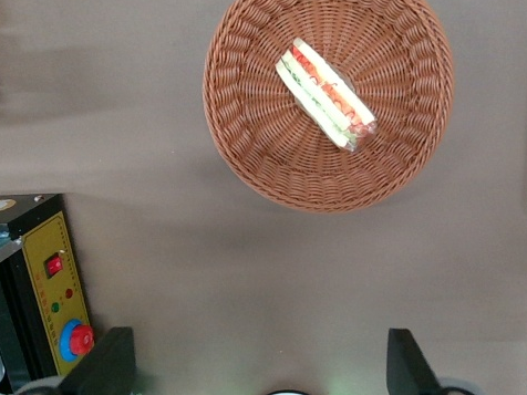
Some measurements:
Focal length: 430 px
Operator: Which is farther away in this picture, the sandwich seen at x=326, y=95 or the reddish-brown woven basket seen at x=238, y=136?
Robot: The reddish-brown woven basket is further away.
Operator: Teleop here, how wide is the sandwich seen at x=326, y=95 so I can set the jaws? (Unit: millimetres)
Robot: Around 53 millimetres, I'd say.
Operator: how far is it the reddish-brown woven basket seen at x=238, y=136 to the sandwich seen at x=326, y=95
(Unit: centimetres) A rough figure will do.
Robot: roughly 14 centimetres
